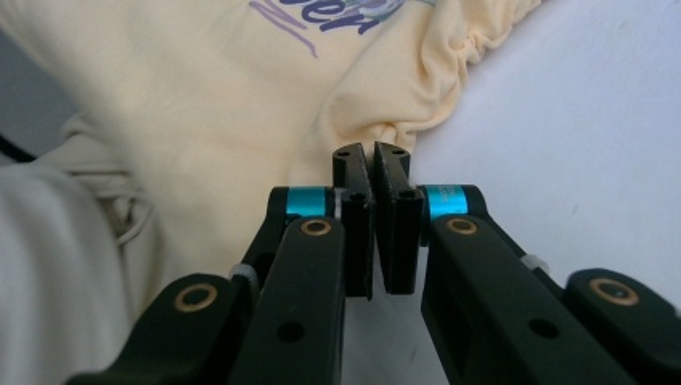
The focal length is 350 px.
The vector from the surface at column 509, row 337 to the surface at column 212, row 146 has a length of 12.1 centimeters.
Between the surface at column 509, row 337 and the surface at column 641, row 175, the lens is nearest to the surface at column 509, row 337.
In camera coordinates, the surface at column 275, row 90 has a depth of 13.9 centimeters.
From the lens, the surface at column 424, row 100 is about 11.7 centimeters away.
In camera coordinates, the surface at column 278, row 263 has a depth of 6.4 centimeters.
